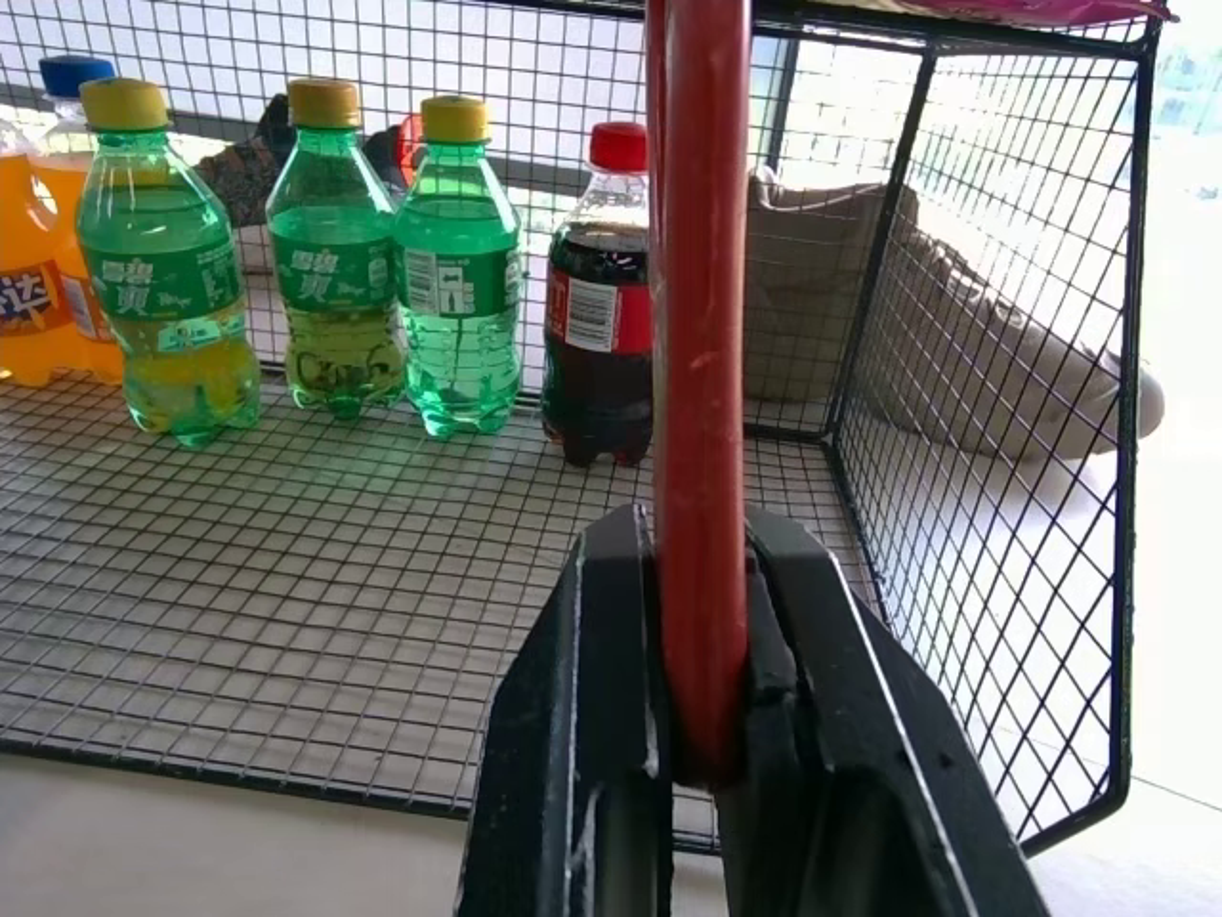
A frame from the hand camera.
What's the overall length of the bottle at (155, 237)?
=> Around 15.7 centimeters.
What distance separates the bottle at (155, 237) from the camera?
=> Around 31.7 centimeters.
